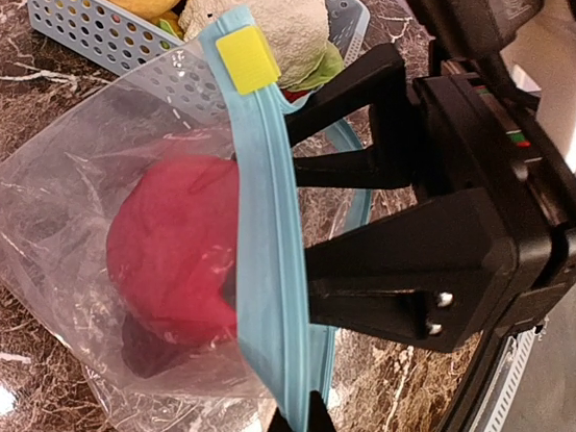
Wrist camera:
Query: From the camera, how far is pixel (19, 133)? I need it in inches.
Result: ~8.6in.
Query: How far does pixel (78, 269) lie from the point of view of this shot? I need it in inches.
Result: ~8.5in.
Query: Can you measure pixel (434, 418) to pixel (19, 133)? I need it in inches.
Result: ~18.6in.
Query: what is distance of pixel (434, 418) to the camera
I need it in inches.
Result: ~12.5in.
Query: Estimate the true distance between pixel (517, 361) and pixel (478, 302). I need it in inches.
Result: ~19.1in.
